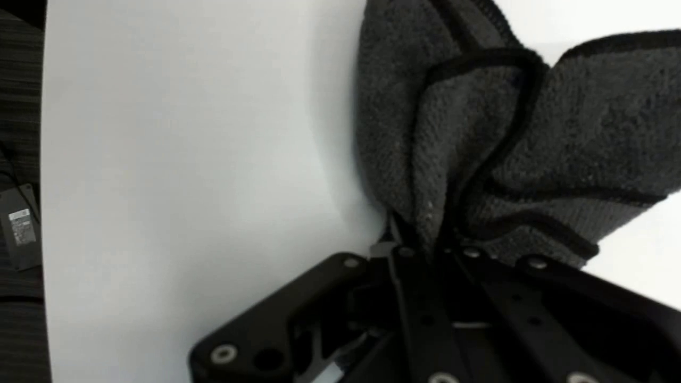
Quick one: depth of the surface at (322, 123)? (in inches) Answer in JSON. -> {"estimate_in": 7.2}
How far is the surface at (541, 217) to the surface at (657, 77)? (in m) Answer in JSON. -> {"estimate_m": 0.058}
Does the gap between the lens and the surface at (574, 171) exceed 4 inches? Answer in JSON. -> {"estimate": true}
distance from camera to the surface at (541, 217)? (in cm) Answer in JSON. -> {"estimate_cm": 14.4}
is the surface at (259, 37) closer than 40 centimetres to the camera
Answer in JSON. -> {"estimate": true}
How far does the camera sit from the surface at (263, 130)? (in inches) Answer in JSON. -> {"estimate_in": 7.3}
